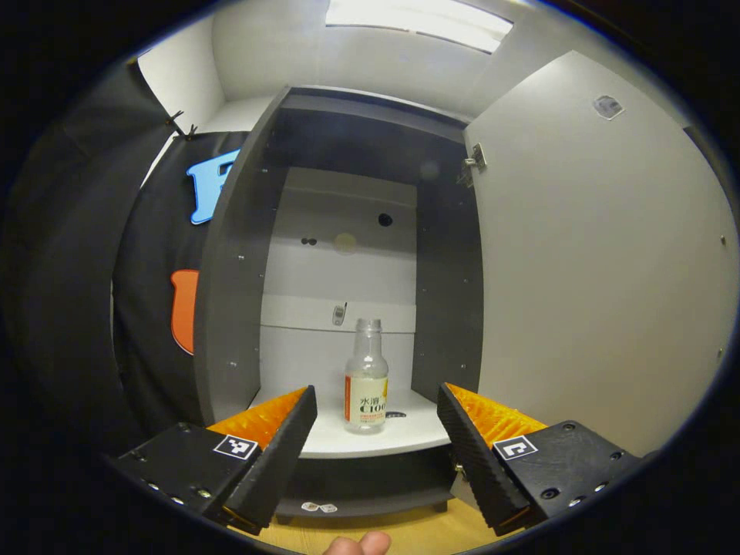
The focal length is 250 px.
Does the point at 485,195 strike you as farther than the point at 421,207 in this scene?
No

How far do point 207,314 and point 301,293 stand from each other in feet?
0.983

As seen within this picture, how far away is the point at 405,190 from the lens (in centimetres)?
59.0

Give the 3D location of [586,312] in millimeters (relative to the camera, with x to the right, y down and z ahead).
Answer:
(197, 37, 160)

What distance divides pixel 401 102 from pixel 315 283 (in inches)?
17.14

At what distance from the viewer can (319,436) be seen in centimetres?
27.2

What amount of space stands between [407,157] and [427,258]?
24.6 centimetres

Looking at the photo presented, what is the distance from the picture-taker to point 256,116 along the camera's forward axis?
95.0cm

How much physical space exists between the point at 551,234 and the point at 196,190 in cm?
95.1

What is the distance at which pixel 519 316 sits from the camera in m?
0.244

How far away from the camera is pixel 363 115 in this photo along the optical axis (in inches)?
12.40

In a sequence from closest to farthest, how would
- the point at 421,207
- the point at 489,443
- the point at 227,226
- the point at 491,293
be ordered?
the point at 489,443 < the point at 227,226 < the point at 491,293 < the point at 421,207

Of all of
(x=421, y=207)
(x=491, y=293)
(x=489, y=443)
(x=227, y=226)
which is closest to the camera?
(x=489, y=443)

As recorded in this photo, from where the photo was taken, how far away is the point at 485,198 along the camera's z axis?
1.038ft

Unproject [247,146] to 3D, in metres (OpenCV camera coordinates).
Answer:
(-0.152, -0.181, 0.235)

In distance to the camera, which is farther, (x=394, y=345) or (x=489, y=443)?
(x=394, y=345)

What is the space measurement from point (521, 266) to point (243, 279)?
0.370 metres

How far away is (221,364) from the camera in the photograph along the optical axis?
0.230 m

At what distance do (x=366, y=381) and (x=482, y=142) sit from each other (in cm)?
44.1

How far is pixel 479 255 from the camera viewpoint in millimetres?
334

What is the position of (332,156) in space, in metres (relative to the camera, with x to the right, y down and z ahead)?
(-0.084, -0.295, 0.471)

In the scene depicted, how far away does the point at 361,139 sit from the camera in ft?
1.282

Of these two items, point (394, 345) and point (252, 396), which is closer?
point (252, 396)
